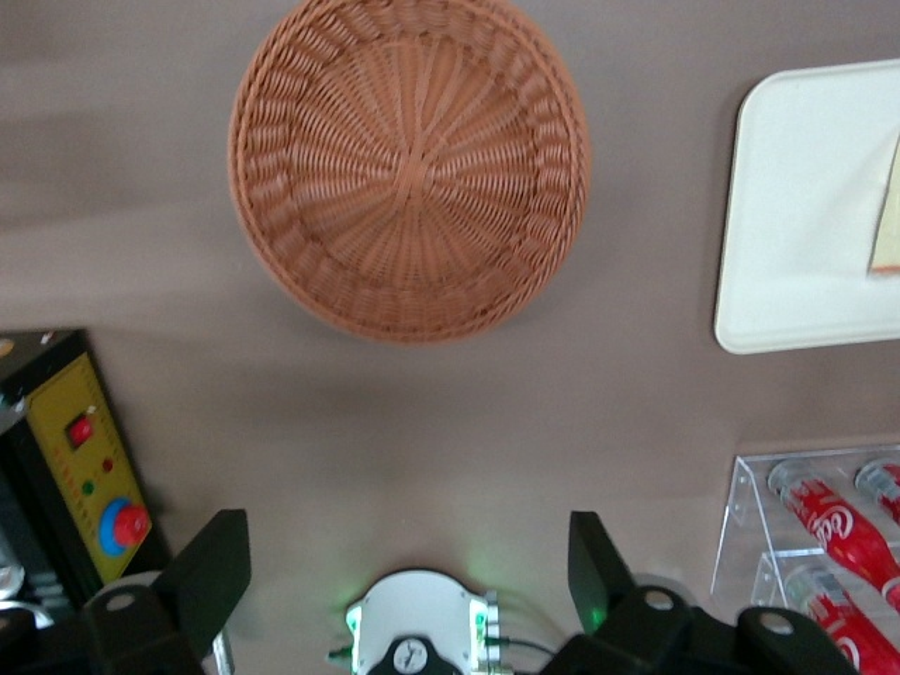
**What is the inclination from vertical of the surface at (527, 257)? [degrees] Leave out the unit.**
35

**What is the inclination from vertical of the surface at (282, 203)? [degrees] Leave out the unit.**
36

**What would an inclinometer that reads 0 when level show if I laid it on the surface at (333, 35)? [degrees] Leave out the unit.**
60

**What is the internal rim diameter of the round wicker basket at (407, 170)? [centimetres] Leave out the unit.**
27.5

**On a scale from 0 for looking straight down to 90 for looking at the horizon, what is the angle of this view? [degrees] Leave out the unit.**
25

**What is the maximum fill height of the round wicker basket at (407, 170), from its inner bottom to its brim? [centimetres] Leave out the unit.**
4.8

